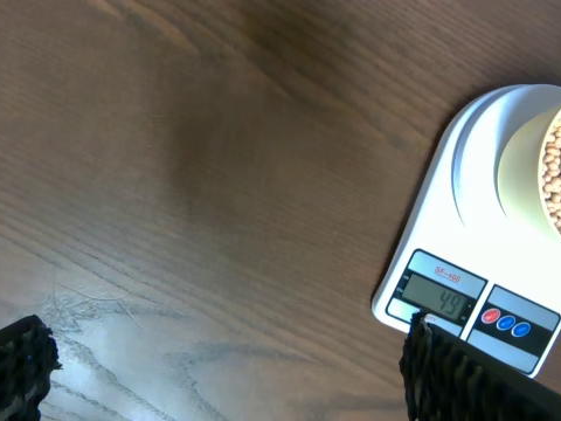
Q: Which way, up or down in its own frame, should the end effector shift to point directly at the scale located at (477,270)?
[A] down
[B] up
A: A
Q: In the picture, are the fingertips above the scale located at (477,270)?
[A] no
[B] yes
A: A
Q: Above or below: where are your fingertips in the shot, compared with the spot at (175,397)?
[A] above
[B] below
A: A
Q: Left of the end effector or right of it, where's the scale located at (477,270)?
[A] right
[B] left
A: A
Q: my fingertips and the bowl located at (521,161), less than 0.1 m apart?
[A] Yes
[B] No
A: B
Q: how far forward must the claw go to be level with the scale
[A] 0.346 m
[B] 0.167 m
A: B
